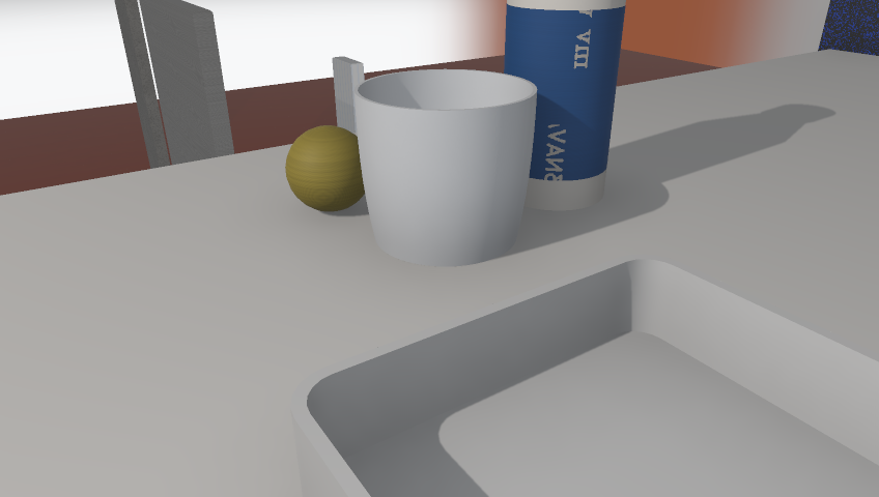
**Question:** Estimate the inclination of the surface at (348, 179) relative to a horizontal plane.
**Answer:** 88 degrees

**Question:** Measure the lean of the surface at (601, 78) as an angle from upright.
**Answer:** 0 degrees

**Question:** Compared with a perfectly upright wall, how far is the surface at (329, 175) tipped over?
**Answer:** 11 degrees

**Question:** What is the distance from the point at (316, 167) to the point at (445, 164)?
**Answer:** 74 mm

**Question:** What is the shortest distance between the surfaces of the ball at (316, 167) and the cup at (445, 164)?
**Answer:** 7 mm

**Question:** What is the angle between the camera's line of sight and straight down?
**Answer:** 63 degrees

